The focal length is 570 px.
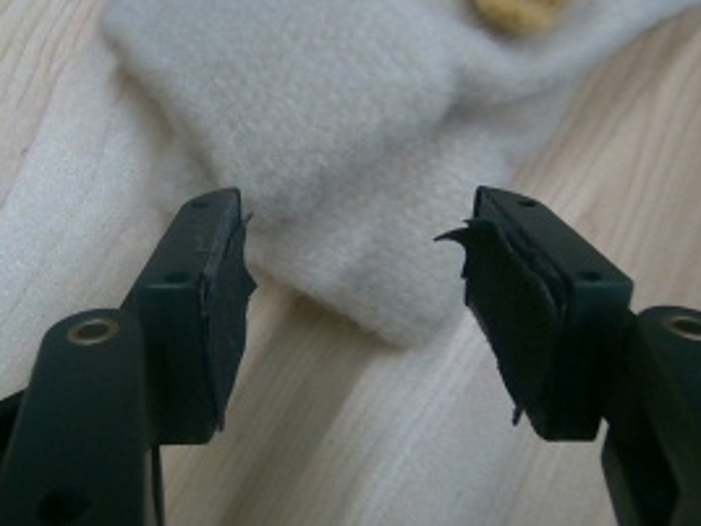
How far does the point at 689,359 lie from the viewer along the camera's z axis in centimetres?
6.8

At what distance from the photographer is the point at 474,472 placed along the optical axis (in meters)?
0.133

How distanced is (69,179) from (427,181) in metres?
0.084

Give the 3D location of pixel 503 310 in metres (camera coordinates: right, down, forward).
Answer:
(0.024, 0.007, 0.092)

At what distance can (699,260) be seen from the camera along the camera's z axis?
164 millimetres

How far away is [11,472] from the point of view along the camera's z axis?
5.1cm

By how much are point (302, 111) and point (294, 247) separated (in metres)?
0.029

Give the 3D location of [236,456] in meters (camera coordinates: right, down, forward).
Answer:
(-0.025, 0.042, 0.123)

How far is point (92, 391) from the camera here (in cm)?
6.2

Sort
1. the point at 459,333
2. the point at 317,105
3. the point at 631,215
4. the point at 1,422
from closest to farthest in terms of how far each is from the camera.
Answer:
1. the point at 1,422
2. the point at 317,105
3. the point at 459,333
4. the point at 631,215

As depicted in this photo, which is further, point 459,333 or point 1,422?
point 459,333

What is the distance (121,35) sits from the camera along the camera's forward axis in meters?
0.127

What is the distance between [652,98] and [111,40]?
6.16 inches

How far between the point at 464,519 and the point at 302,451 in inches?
1.56

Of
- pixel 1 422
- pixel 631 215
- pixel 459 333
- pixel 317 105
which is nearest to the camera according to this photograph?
pixel 1 422

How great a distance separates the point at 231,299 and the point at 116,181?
0.063m

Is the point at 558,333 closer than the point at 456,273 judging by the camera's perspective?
Yes

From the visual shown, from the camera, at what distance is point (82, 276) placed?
0.125 metres

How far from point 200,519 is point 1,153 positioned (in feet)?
0.310

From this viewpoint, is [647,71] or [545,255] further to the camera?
[647,71]

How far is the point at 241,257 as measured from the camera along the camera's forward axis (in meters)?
0.095

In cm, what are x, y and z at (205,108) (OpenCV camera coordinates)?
(-3.1, -3.3, 11.9)

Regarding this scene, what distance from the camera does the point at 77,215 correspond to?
128 mm
